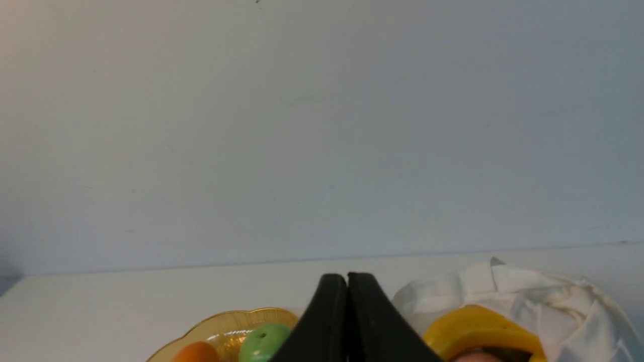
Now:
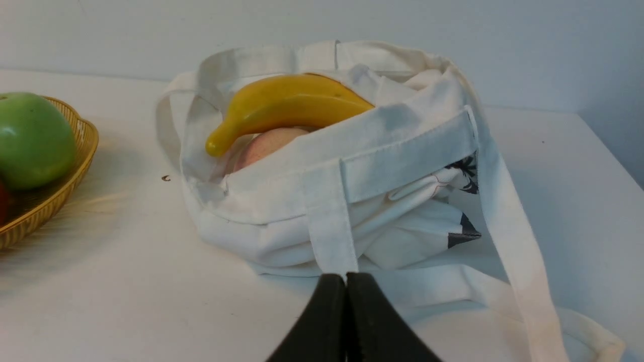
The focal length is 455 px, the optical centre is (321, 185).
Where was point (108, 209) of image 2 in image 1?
out of view
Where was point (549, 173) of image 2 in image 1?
out of view
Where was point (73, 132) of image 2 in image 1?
hidden
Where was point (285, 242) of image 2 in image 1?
out of view
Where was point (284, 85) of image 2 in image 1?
[459, 327]
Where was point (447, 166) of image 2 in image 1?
out of view
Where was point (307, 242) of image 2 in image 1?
out of view
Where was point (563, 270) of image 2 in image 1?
out of view
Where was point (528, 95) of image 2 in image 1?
out of view
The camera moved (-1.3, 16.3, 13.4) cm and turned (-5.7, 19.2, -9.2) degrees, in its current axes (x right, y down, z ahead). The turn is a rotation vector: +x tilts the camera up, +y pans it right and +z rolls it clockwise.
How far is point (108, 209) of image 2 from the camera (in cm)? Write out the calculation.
Same point in image 1: out of view, so can't triangulate
Depth by eye ≈ 36.7 cm
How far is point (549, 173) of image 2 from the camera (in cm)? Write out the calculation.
Same point in image 1: out of view, so can't triangulate
Depth by eye ≈ 47.5 cm
